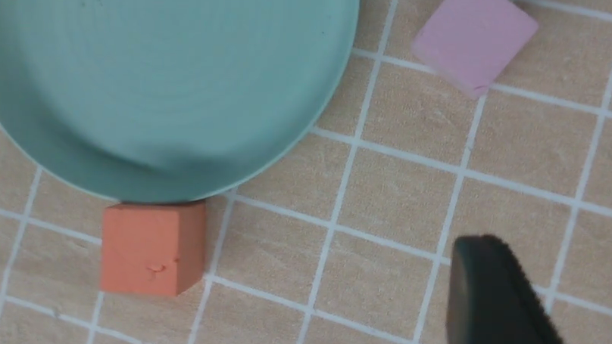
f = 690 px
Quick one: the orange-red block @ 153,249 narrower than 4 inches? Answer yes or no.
Yes
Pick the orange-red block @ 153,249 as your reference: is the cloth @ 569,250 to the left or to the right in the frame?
right
